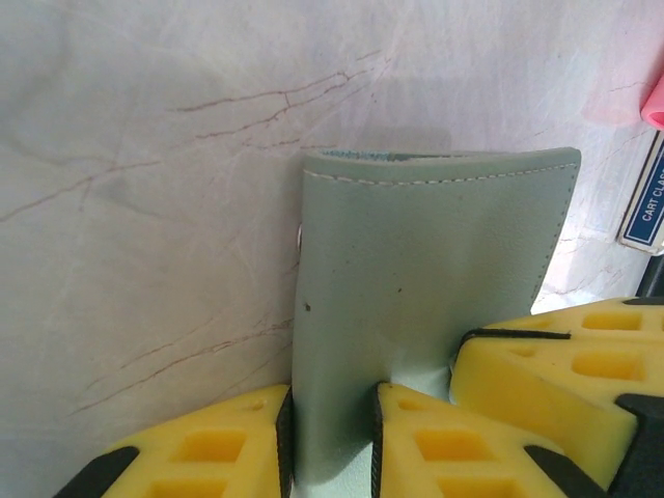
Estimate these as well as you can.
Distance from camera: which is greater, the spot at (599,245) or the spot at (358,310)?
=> spot at (599,245)
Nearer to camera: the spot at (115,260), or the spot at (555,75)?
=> spot at (115,260)
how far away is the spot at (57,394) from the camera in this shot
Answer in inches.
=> 2.4
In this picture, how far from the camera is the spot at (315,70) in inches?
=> 2.7
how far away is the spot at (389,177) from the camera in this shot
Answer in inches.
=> 2.6
